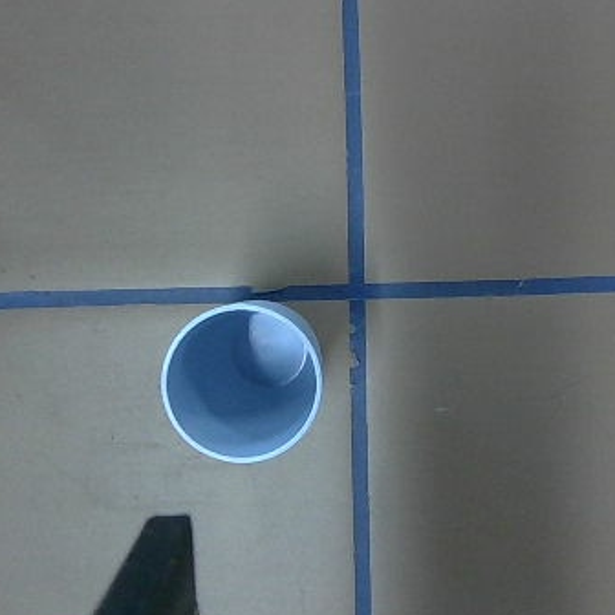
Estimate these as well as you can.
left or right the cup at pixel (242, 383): left
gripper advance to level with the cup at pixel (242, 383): 350 mm
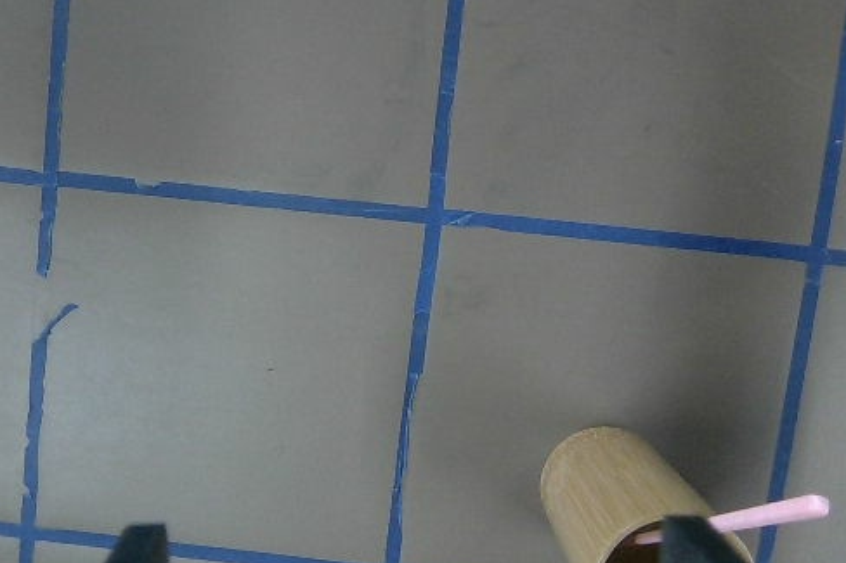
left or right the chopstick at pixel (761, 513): right
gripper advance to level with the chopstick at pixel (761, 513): 162 mm
